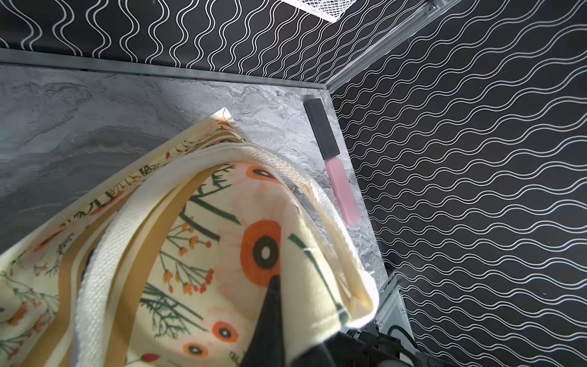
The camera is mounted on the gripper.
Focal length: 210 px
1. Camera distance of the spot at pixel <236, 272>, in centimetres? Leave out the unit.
11.0
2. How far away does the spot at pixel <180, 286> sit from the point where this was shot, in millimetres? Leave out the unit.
112
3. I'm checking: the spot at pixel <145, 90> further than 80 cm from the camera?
no
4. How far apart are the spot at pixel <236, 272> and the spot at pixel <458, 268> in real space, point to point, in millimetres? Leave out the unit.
793
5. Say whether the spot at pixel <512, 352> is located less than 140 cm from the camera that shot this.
yes
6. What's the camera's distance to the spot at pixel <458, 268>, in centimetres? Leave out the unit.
63.6
